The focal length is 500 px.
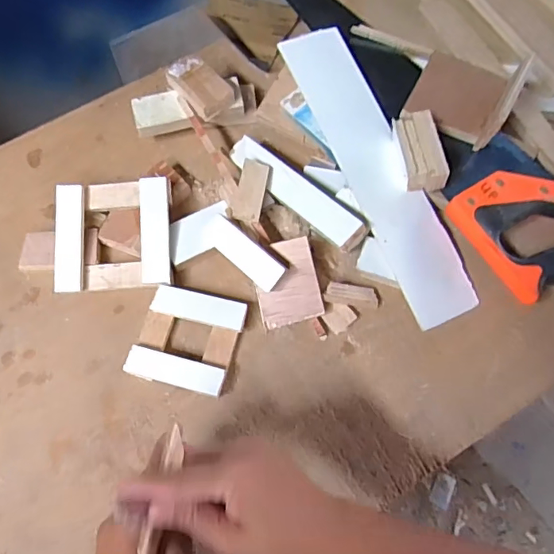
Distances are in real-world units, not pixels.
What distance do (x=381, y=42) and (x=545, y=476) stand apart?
1042mm

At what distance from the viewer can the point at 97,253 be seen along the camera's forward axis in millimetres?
505

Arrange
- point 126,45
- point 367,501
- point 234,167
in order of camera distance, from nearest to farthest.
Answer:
point 367,501 < point 234,167 < point 126,45

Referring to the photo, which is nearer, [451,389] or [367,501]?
[367,501]

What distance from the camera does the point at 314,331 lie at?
19.01 inches

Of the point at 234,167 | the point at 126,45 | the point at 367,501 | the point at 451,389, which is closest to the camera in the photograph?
the point at 367,501

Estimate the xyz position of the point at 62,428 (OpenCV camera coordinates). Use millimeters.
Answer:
(-195, 137, 443)

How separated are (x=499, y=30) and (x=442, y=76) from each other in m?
0.11

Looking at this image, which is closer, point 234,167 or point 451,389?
point 451,389

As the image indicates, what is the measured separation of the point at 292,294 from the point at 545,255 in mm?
240

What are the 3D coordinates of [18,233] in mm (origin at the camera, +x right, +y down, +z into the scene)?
(-270, -46, 515)

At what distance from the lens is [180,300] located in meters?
0.48

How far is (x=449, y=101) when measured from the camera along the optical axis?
0.52m

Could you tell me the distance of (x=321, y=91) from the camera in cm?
52.7

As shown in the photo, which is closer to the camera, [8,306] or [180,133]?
[8,306]

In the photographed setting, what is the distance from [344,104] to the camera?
52.6 centimetres

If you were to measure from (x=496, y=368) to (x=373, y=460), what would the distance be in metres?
0.15

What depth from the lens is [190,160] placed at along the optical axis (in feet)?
1.81

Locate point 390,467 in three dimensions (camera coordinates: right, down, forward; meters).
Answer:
(0.100, 0.169, 0.445)

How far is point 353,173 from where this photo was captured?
0.51m

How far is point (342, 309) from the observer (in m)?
0.49

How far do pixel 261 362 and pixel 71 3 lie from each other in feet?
2.27

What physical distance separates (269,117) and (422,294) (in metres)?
0.25
